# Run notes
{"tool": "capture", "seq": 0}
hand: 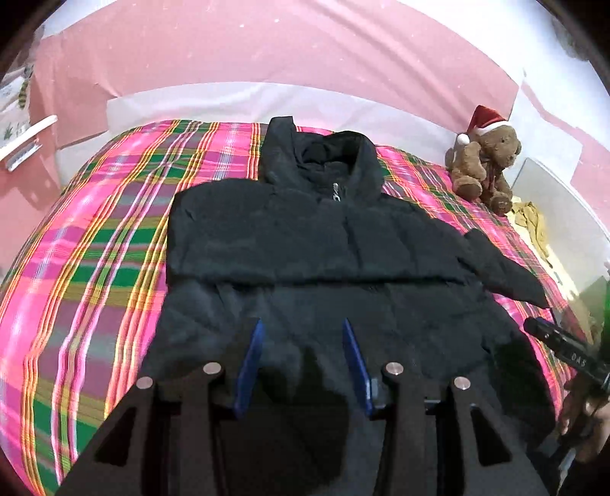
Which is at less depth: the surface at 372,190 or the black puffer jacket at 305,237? the black puffer jacket at 305,237
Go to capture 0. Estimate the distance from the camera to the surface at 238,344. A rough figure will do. 4 in
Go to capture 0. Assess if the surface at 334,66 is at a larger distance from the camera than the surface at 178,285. yes
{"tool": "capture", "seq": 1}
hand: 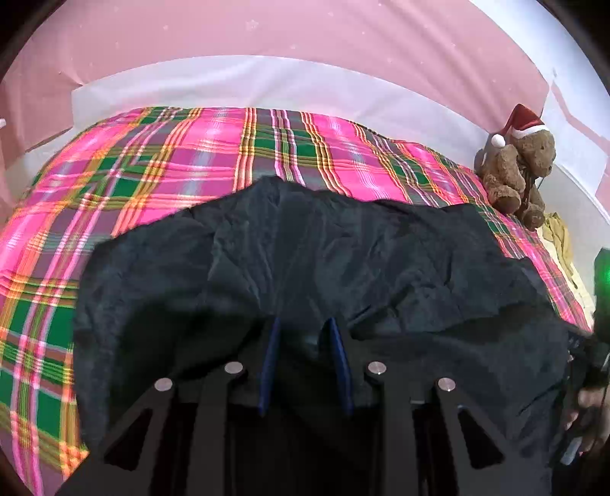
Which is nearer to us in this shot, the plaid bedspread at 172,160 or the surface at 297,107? the plaid bedspread at 172,160
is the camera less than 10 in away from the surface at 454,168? no
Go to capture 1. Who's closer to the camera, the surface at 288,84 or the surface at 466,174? the surface at 288,84
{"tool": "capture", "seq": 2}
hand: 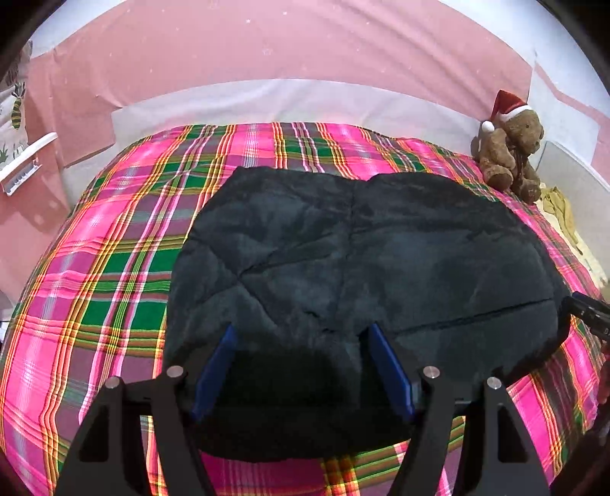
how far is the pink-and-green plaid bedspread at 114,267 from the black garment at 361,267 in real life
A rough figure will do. 11 in
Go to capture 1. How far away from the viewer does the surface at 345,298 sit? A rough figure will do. 5 in
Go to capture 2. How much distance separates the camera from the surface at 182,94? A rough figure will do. 20 in
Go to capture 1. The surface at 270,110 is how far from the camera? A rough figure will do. 19 in
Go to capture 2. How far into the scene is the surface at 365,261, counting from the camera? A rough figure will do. 6 in
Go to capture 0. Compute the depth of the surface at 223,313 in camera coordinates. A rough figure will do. 8 in
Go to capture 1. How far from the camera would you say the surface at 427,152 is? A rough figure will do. 23 in
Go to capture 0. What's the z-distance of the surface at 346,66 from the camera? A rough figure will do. 22 in
